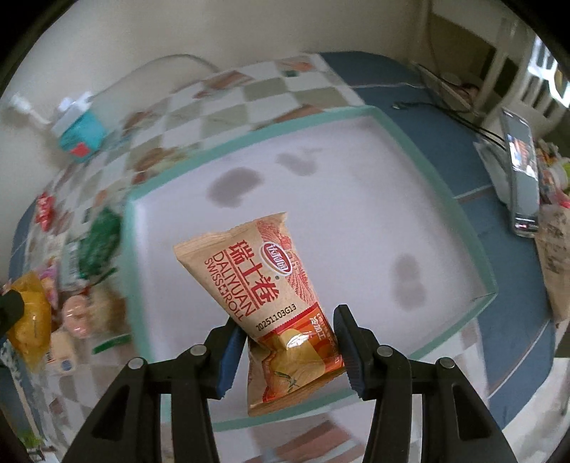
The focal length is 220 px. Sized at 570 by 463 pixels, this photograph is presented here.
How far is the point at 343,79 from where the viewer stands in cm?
26.4

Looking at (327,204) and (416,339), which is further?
(327,204)

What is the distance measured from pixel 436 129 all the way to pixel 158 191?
36.6 centimetres

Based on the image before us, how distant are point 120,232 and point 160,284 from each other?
9.3cm

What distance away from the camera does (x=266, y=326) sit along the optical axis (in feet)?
0.287

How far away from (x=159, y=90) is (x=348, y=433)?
58.6 centimetres

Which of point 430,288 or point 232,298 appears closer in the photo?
point 232,298

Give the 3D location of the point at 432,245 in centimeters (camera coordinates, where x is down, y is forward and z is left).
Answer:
(-0.5, 16.9, -13.0)

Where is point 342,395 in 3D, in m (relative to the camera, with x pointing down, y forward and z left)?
(0.095, 0.118, -0.035)

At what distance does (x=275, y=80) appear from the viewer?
27.3cm

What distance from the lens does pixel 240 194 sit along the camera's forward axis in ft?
0.658

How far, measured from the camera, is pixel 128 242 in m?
0.168

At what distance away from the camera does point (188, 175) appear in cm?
20.2

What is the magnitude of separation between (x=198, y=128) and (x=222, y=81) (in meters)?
0.133

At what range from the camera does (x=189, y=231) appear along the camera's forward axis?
0.193m

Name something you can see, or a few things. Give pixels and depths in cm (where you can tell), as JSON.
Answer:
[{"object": "teal-rimmed tray", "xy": [341, 192], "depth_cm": 19.3}, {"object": "phone", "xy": [522, 171]}, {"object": "yellow packet", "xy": [31, 316]}]

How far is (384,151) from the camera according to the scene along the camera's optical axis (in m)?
0.206

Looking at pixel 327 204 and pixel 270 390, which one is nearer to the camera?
pixel 270 390
